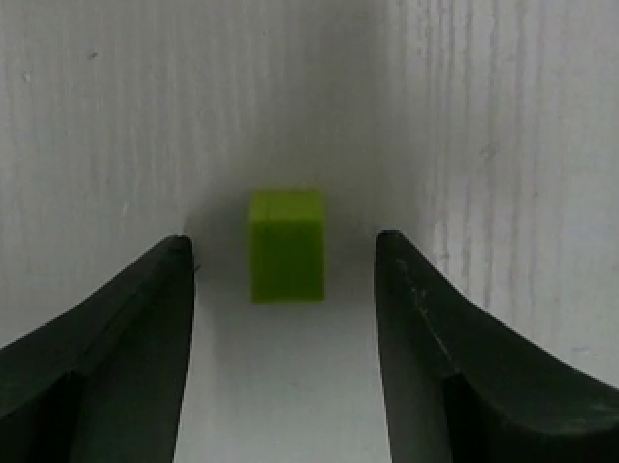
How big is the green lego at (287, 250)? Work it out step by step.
True size ≈ 2.0 cm
Endpoints: (287, 191), (287, 300)
Size in pixels = 300 - 191 = 109 px
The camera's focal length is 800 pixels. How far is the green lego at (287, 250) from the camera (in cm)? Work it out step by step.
Distance = focal length · true size / size in pixels = 800 · 2.0 / 109 = 14.7 cm
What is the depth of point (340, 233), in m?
0.15
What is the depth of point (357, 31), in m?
0.14
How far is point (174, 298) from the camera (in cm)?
12.5
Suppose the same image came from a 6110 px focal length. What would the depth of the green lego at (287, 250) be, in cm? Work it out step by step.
Distance = focal length · true size / size in pixels = 6110 · 2.0 / 109 = 112.1 cm
